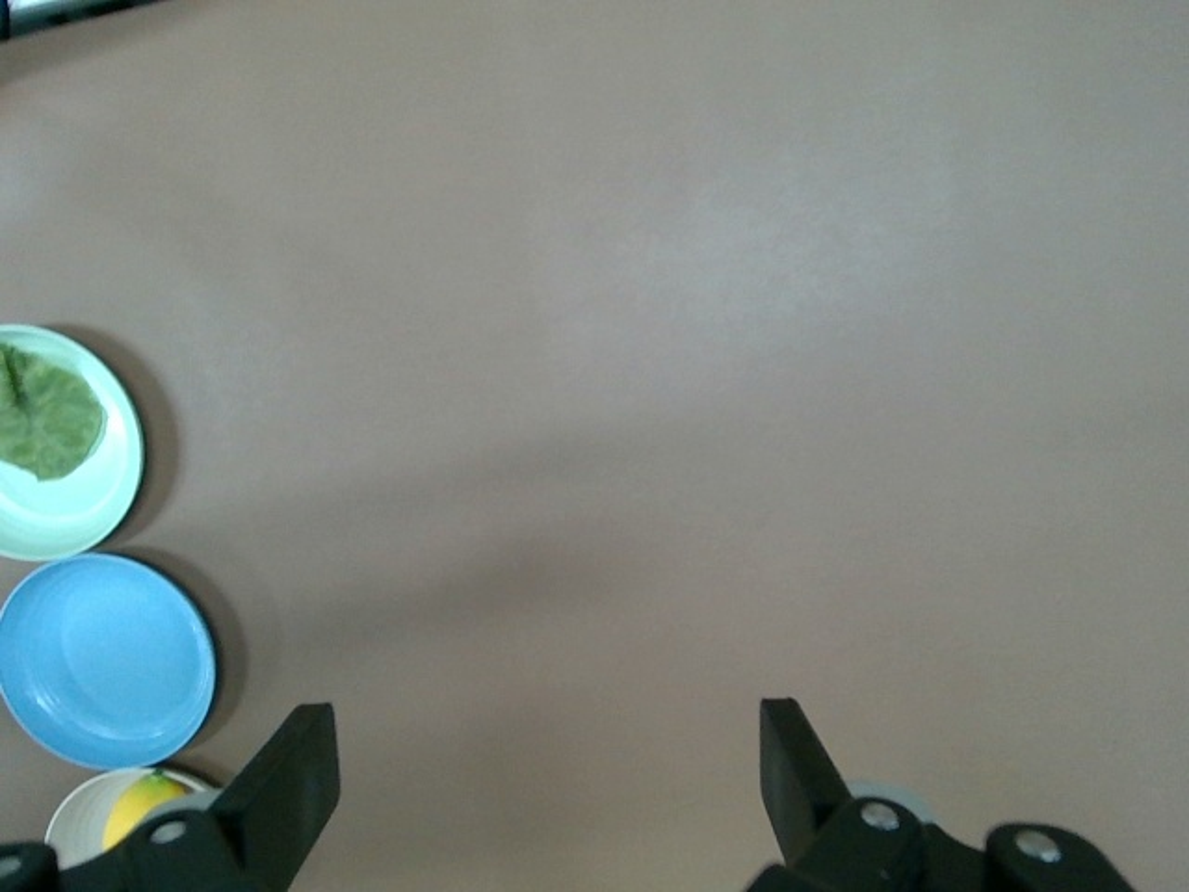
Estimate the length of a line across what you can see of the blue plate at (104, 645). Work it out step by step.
Actual size ≈ 19.3 cm
Opposite edges: (107, 556), (107, 768)
Apparent size = 768 - 556 = 212 px
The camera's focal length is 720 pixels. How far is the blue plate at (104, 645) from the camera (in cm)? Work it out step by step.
Depth = focal length · actual size / apparent size = 720 · 19.3 / 212 = 65.5 cm
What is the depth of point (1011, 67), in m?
0.54
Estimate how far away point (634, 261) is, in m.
0.58
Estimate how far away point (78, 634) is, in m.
0.64
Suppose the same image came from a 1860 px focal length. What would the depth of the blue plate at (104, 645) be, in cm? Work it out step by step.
Depth = focal length · actual size / apparent size = 1860 · 19.3 / 212 = 169.3 cm
